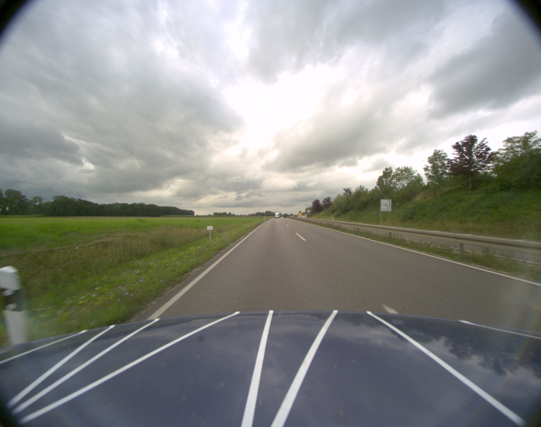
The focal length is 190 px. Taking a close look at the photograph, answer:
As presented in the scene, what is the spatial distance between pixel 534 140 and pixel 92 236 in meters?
37.6

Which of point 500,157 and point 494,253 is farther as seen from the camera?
point 500,157

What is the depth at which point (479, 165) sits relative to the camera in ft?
82.8

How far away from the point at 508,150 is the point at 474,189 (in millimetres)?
6747

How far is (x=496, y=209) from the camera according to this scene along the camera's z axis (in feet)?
63.2

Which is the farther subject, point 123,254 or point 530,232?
point 530,232

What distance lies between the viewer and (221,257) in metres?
7.64

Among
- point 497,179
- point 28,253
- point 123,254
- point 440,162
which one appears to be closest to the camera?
point 28,253

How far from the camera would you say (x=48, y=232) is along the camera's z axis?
7.18 metres

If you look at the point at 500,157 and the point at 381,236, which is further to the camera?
the point at 500,157

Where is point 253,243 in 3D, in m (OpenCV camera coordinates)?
(-1.02, 1.60, 10.75)

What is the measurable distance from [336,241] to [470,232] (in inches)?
691

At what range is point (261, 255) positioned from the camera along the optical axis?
24.9ft

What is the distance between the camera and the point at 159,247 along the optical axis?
9.58 metres

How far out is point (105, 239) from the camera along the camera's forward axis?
8133 mm

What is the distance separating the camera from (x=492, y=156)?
70.9ft

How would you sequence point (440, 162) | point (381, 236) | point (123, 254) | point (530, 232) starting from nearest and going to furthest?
point (123, 254)
point (381, 236)
point (530, 232)
point (440, 162)

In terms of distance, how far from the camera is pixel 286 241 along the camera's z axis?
11504 mm

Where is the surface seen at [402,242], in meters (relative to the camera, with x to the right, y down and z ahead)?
(6.48, 1.33, 9.37)

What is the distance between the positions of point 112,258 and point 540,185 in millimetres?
33134

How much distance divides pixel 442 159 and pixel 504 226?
55.8 feet

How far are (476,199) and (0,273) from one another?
3597 cm

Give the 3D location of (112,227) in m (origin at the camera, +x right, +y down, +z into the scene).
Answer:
(-8.18, 0.62, 9.78)
